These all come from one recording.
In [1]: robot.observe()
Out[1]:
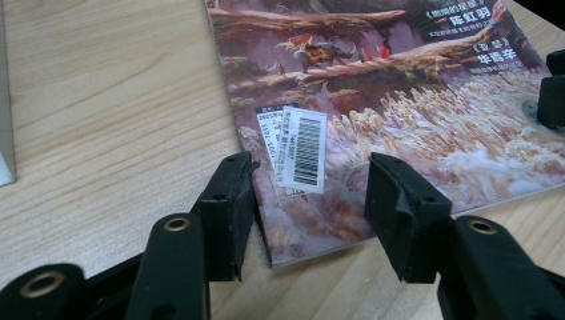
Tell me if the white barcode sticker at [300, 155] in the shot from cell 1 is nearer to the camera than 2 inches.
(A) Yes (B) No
(B)
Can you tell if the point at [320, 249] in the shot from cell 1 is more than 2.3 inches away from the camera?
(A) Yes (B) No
(A)
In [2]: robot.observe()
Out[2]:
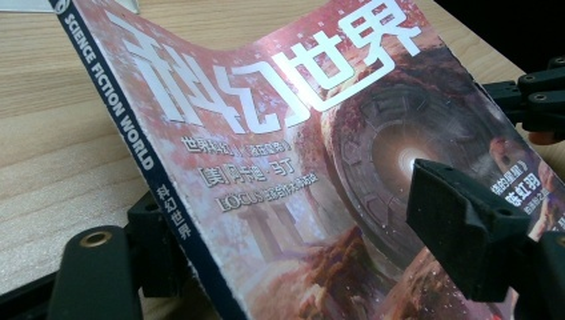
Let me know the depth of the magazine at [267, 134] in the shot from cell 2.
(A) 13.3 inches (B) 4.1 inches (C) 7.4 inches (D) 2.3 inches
(B)
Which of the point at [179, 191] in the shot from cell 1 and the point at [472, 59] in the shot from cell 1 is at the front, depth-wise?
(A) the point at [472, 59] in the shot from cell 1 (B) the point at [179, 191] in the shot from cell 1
(B)
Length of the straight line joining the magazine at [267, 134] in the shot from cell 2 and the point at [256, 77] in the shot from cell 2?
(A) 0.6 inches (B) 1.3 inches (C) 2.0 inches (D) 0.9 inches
(B)
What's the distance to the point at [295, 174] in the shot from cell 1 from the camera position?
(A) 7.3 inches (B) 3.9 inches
(B)
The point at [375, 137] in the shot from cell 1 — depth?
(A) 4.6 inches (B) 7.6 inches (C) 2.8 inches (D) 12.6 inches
(A)
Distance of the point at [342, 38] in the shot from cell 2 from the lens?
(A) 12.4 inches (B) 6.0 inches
(B)
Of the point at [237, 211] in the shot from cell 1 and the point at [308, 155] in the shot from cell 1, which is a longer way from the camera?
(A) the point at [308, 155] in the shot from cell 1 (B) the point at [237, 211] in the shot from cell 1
(A)
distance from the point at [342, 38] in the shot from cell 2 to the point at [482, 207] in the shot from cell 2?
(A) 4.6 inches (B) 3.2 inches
(A)
